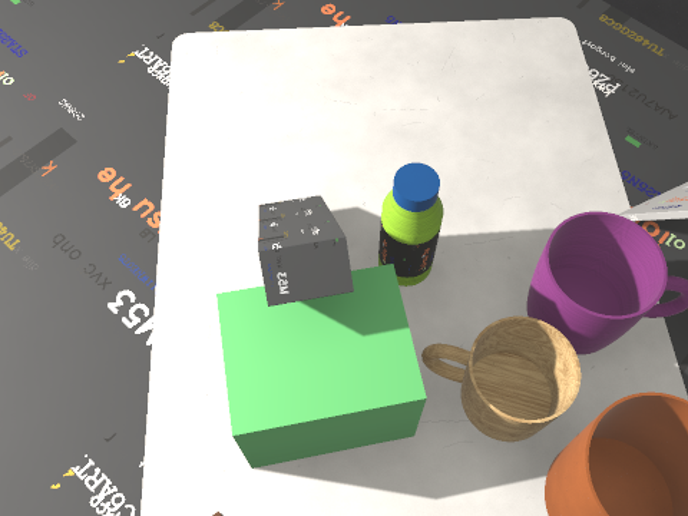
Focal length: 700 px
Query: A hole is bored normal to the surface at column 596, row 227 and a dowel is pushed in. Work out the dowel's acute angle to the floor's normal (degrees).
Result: 89 deg
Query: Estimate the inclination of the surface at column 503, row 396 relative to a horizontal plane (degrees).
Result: 0 deg
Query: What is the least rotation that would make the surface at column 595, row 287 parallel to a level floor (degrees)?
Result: 1 deg
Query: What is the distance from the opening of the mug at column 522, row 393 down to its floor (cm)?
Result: 5.5 cm
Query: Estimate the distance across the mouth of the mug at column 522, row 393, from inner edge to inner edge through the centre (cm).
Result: 6.7 cm
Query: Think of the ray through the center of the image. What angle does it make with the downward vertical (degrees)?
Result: 28 deg
